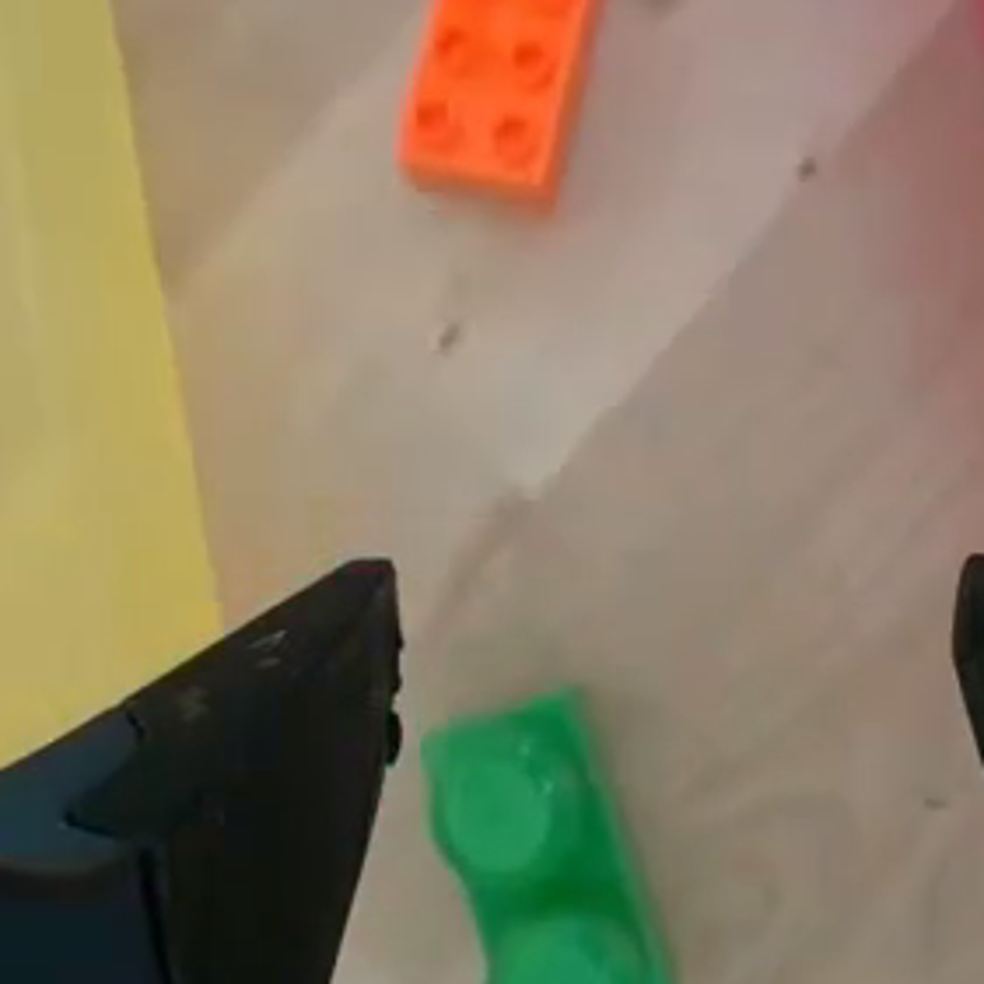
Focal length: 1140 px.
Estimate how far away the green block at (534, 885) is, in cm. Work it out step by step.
Physical size: about 3.0 cm
Edges: (470, 906), (630, 854)
Size in pixels = sqrt((630 - 470)^2 + (906 - 854)^2) = 168 px
Distance from the camera = focal length * physical size / size in pixels = 1140 * 3.0 / 168 = 20.4 cm
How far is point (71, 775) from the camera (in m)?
0.067
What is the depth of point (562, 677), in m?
0.232
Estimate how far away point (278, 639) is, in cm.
8.8
